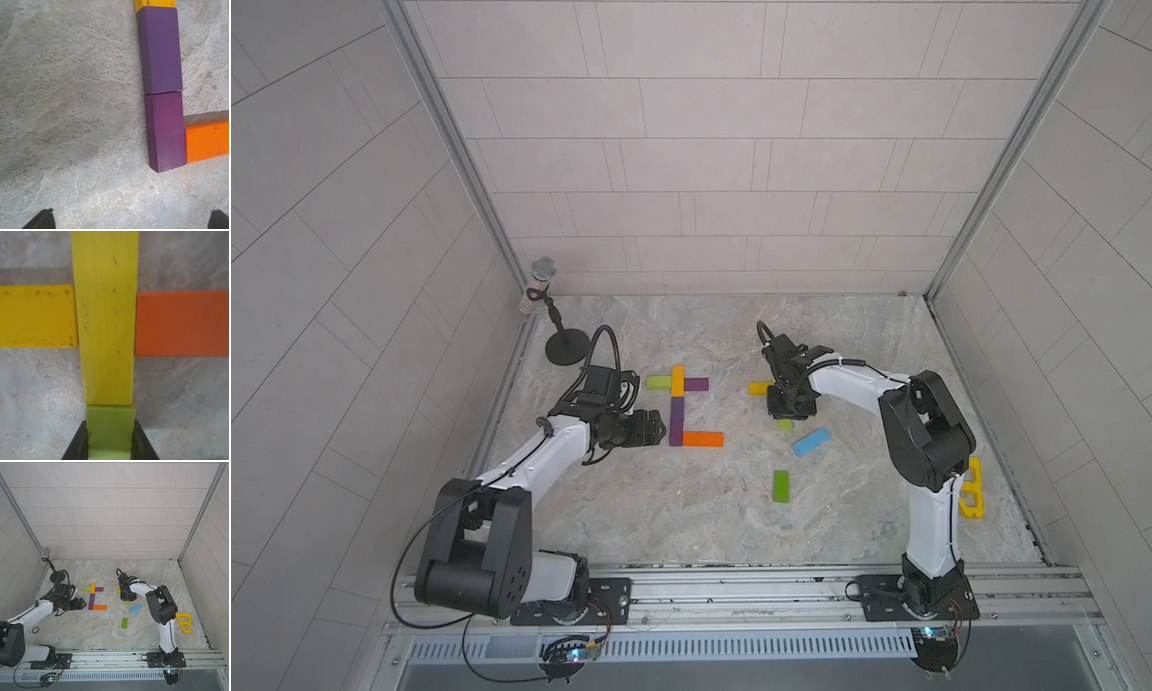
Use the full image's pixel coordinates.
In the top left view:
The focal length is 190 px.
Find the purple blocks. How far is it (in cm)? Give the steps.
Location: (159, 48)
Edge pixels: (140, 51), (179, 47)
Size in pixels = sqrt((179 - 140)^2 + (51 - 47)^2) = 39 px
True size ≈ 3.1 cm
Distance from the camera = focal length * true size / size in pixels = 190 * 3.1 / 39 = 15.1 cm
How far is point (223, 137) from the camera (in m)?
0.17
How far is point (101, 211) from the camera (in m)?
0.15
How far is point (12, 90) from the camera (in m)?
0.12
